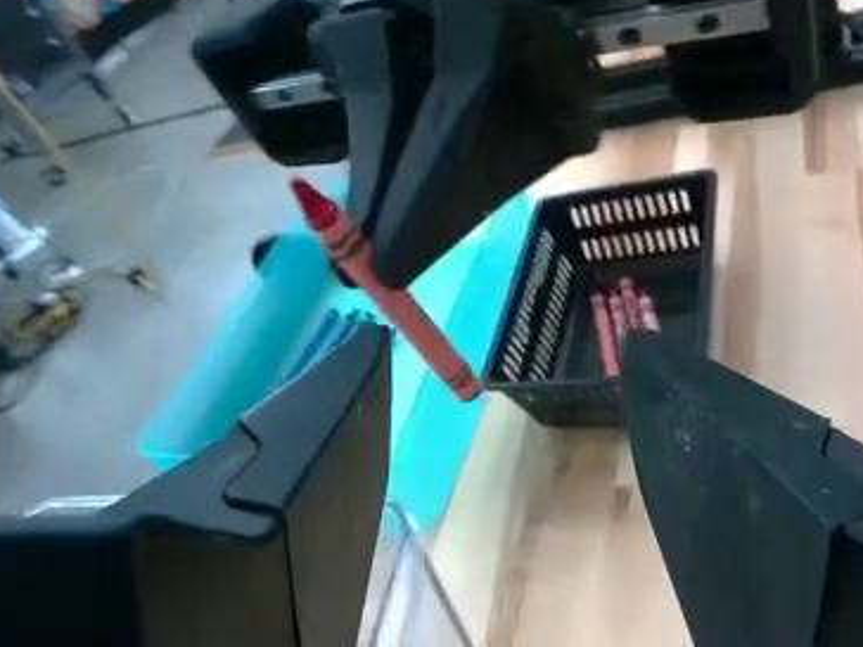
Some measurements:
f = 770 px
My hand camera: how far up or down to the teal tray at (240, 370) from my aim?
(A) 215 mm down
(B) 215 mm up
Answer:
(A)
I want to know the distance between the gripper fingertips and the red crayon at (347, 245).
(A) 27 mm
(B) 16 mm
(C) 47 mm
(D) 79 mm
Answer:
(D)
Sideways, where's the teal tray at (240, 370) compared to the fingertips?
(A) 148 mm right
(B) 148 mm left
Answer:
(B)
